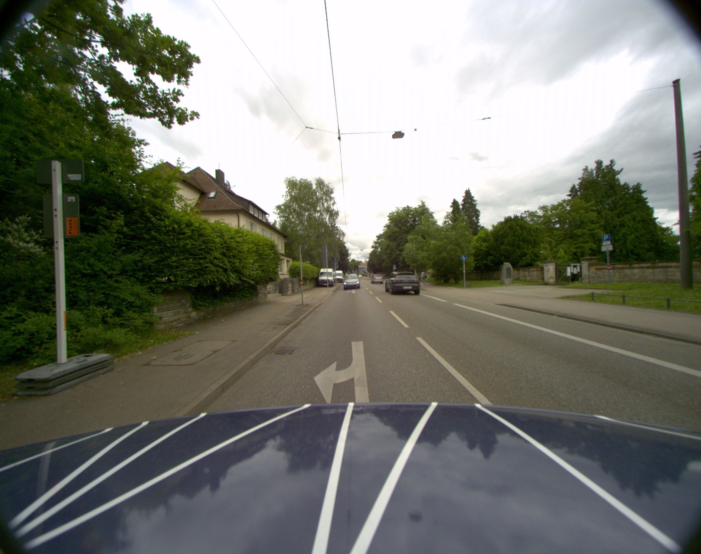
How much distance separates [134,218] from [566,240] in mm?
54652

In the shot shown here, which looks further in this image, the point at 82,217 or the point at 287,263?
the point at 287,263

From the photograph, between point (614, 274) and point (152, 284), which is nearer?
point (152, 284)

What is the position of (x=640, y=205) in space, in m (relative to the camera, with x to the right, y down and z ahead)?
(47.97, -12.37, 40.89)

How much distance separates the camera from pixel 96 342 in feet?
14.4

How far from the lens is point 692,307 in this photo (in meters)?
7.64

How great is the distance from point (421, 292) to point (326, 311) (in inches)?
276

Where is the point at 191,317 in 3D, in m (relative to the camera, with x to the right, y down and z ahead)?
(-5.11, 1.20, 7.84)

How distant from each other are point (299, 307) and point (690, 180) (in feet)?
70.8

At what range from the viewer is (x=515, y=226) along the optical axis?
25.7 meters

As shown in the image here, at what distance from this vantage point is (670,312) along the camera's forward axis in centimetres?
719

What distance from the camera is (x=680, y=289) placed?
1060 centimetres

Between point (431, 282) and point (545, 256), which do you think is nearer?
point (545, 256)

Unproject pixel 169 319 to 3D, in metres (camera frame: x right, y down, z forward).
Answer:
(-5.11, 1.11, 6.91)

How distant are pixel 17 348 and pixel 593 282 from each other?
80.9 ft

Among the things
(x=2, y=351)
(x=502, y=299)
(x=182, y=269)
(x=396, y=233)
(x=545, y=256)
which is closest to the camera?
(x=2, y=351)

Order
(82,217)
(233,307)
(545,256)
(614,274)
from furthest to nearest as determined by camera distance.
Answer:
(545,256) → (614,274) → (233,307) → (82,217)

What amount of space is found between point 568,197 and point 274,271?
177 feet

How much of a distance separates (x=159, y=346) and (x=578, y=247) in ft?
177

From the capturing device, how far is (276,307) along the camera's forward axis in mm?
12735

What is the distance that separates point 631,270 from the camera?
15629mm

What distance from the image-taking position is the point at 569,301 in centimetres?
1027

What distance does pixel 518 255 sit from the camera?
25222 millimetres
